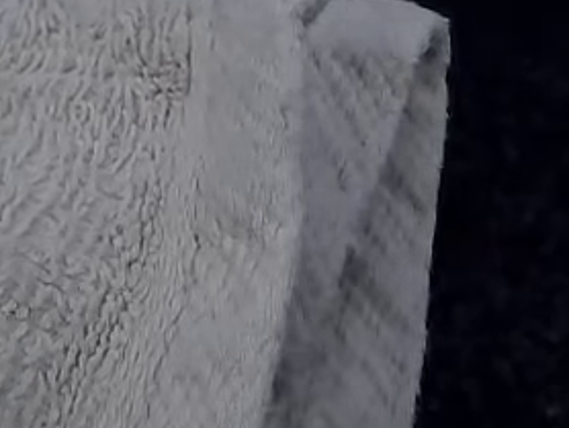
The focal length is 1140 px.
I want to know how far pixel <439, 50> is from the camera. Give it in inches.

I'd estimate 5.8 in.

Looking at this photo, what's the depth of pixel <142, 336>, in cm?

10.7 cm or so.

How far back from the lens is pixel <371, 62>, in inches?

Looks like 5.3 in.

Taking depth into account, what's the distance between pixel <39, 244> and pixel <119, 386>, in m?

Close to 0.017 m.

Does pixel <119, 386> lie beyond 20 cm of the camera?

No

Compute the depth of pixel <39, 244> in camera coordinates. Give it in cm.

It's roughly 11.1 cm from the lens.

